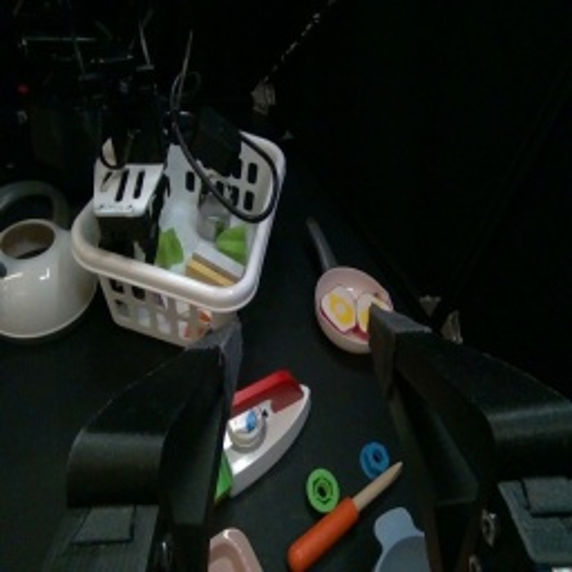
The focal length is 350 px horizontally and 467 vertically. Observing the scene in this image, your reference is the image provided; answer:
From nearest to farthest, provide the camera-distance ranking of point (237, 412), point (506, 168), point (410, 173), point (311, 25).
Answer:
point (237, 412)
point (506, 168)
point (410, 173)
point (311, 25)

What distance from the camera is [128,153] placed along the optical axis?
0.368 meters

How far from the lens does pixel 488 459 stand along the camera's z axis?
0.073 m

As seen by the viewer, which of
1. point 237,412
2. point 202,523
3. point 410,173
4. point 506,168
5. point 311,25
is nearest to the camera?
point 202,523

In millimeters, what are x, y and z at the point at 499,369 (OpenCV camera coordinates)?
(54, 16, 88)

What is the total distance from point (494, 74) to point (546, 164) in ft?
0.334

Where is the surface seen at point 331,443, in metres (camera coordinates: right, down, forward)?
(0.051, 0.138, 0.404)

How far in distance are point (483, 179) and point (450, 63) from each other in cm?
12.6

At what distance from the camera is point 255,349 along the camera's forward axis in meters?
0.459

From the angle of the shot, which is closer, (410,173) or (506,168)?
(506,168)

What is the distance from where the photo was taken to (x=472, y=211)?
0.473 metres

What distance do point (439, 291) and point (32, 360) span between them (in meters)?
0.541

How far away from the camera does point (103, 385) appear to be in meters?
0.395

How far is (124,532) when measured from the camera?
67 millimetres

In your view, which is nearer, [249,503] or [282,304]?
[249,503]

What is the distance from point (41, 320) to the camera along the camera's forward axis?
0.409m

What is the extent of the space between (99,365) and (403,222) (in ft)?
1.521

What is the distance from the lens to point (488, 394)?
79 mm

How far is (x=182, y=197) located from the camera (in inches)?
22.62

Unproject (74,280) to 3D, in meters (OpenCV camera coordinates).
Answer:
(-0.268, -0.004, 0.438)

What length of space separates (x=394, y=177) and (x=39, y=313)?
51.9 centimetres

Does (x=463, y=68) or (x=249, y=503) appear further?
(x=463, y=68)

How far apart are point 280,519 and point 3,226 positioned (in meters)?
0.497
